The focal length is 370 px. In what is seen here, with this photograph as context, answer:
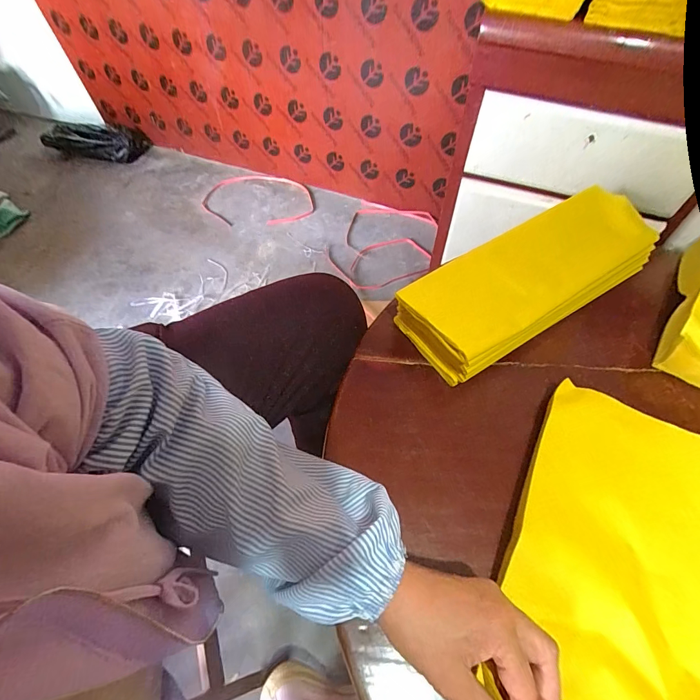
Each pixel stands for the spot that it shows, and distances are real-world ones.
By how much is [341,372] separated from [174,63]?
1477 mm

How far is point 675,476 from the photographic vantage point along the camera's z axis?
352mm

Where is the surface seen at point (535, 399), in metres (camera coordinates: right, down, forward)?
(0.213, 0.057, 0.423)

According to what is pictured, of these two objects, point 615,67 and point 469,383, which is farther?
point 615,67

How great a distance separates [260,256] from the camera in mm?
1340

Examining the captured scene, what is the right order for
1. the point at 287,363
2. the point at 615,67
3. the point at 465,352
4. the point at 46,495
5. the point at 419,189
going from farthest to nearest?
1. the point at 419,189
2. the point at 615,67
3. the point at 287,363
4. the point at 465,352
5. the point at 46,495

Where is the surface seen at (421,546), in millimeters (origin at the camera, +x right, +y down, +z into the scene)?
(67, 186, 349)

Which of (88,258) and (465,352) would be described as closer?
(465,352)

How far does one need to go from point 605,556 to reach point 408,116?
46.58 inches

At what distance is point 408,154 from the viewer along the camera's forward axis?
1.217 meters

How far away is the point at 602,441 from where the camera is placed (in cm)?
37.0

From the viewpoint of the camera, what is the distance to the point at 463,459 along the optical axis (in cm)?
38.8

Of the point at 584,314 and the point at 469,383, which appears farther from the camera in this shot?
the point at 584,314

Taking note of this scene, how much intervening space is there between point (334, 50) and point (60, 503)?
1.502m

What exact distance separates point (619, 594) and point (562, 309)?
0.970 ft

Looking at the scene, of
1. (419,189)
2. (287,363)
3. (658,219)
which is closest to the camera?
(287,363)

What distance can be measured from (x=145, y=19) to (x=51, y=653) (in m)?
1.657

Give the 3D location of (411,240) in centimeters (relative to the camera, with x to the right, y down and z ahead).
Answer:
(22.4, -39.7, 134.1)

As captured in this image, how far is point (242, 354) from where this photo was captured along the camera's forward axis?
425mm

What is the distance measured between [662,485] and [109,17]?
1912 mm

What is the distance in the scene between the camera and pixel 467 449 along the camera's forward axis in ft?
1.292

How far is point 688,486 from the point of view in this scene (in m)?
0.346

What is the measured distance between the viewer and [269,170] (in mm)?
1547
